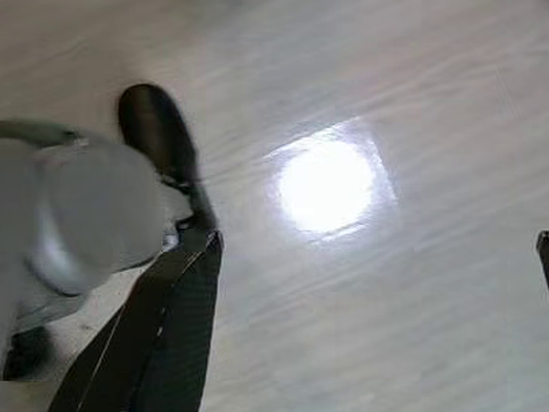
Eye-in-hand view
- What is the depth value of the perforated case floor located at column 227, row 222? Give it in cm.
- can't see any perforated case floor
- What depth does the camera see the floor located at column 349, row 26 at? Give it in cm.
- 59 cm
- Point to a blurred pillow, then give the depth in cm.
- not in view
